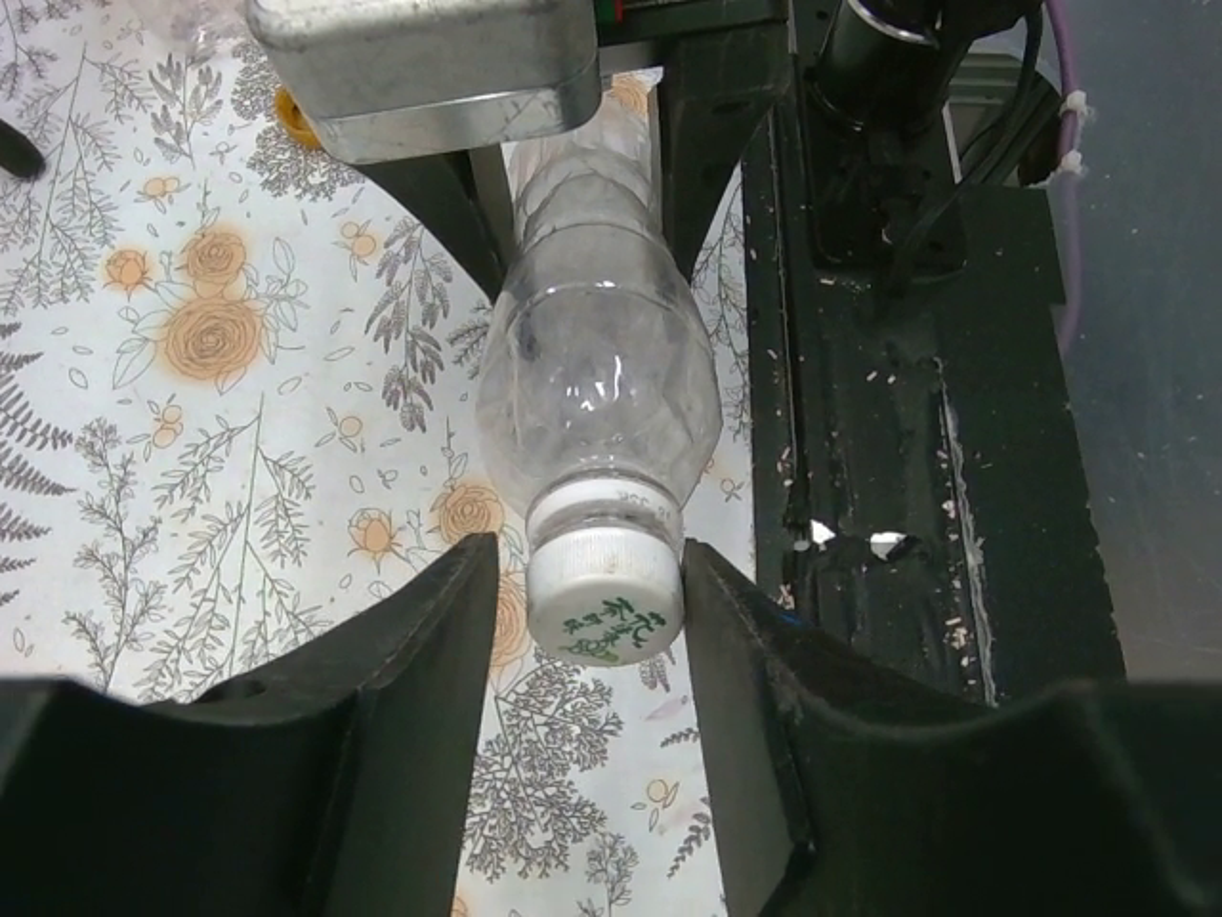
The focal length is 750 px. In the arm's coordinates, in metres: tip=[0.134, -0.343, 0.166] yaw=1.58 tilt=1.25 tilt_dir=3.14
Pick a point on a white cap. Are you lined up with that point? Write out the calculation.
White cap: pixel (604, 587)
Spot straight below the gripper: (589, 556)
Gap right in the image ≈ 0.003 m
Gap up in the image ≈ -0.010 m
Image right, in the arm's axes = (cos(yaw), sin(yaw)) = (cos(1.58), sin(1.58)) = (-0.009, 1.000)
Image up, in the arm's axes = (-sin(yaw), cos(yaw)) = (-1.000, -0.009)
Move = gap right · image right + gap up · image up = 0.003 · (-0.009, 1.000) + (-0.010) · (-1.000, -0.009) = (0.010, 0.003) m
New position = tip + move = (0.134, -0.343) + (0.010, 0.003) = (0.144, -0.340) m
Length of the move = √(0.010² + 0.003²) = 0.010 m
Lined up (within 0.02 m)? 0.010 < 0.02, so yes
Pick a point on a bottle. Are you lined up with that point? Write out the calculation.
Bottle: pixel (600, 400)
Spot straight below the gripper: (589, 556)
Gap right in the image ≈ 0.002 m
Gap up in the image ≈ 0.032 m
Image right, in the arm's axes = (cos(yaw), sin(yaw)) = (cos(1.58), sin(1.58)) = (-0.009, 1.000)
Image up, in the arm's axes = (-sin(yaw), cos(yaw)) = (-1.000, -0.009)
Move = gap right · image right + gap up · image up = 0.002 · (-0.009, 1.000) + 0.032 · (-1.000, -0.009) = (-0.032, 0.002) m
New position = tip + move = (0.134, -0.343) + (-0.032, 0.002) = (0.102, -0.341) m
Length of the move = √((-0.032)² + 0.002²) = 0.032 m
Lined up (within 0.02 m)? 0.032 ≥ 0.02, so no
